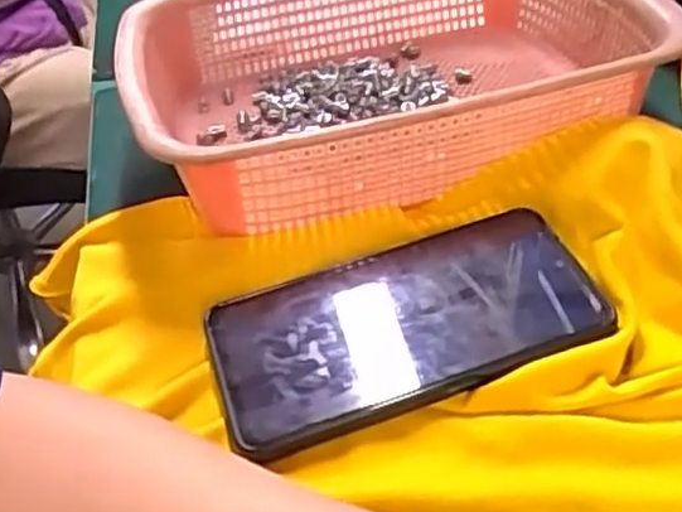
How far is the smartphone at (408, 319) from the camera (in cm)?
34.3
